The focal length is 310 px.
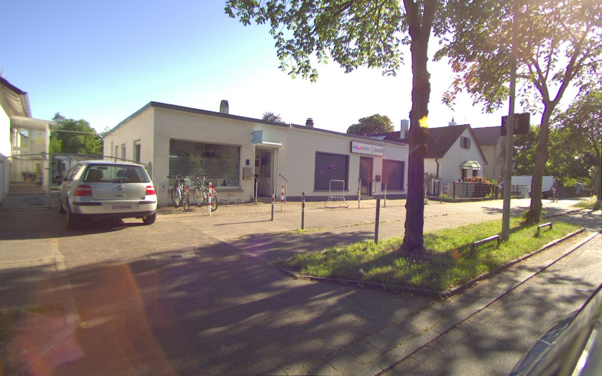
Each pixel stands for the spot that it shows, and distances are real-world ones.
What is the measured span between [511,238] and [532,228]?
2.75 m

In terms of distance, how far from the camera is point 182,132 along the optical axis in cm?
1124

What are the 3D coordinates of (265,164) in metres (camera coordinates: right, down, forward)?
(-1.55, -0.94, 15.17)

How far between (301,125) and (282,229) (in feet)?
26.0

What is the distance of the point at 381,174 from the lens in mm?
18827

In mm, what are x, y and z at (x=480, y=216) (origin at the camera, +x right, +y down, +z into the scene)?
(7175, 1203, 12166)

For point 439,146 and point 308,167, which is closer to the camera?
point 308,167

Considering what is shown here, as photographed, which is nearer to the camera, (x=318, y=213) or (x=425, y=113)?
(x=425, y=113)

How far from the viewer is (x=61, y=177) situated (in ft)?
26.2

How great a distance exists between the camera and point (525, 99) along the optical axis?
12260 millimetres

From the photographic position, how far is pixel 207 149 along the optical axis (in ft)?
58.5

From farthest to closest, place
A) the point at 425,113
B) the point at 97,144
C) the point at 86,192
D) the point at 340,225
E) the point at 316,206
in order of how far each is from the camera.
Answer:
the point at 97,144 → the point at 316,206 → the point at 340,225 → the point at 86,192 → the point at 425,113

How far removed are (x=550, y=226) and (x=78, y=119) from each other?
92.0 meters

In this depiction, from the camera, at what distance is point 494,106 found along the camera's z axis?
1306 centimetres

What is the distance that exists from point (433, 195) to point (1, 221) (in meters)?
20.9

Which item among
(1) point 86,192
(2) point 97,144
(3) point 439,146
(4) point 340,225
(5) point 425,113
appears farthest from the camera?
(3) point 439,146

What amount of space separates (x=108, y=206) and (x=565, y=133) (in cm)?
3071

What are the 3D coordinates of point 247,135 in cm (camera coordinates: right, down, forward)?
(-204, -194, 1295)

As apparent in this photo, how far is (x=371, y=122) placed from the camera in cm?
7445

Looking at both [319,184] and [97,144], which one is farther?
[97,144]

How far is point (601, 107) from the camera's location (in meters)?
21.2

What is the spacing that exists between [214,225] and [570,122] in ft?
84.2

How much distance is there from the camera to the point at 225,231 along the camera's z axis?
7.01m
